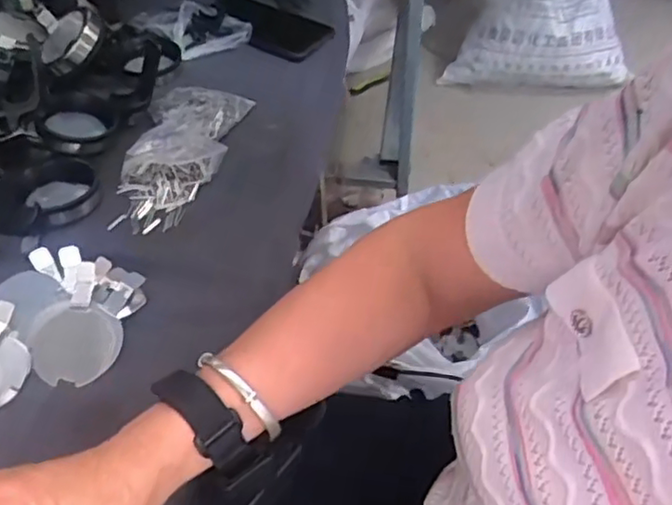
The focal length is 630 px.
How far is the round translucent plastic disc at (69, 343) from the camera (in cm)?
44.4
